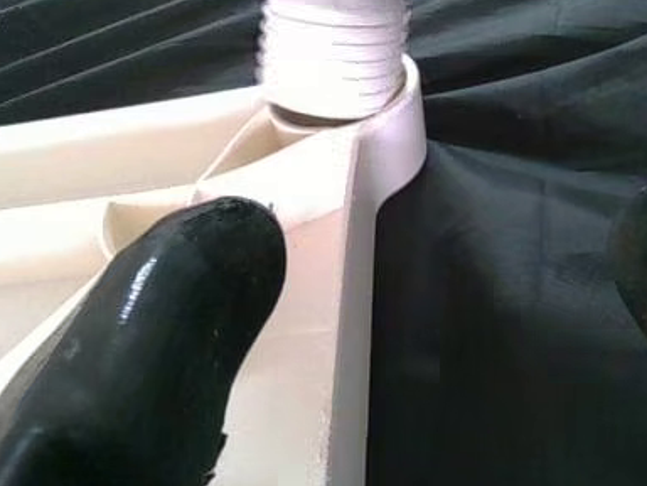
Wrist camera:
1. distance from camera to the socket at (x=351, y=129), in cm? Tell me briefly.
About 26.2 cm.
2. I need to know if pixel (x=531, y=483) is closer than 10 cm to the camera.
No
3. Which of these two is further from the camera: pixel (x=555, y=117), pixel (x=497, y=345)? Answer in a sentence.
Pixel (x=555, y=117) is the more distant one.
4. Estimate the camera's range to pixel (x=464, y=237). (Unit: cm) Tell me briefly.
About 26.6 cm.
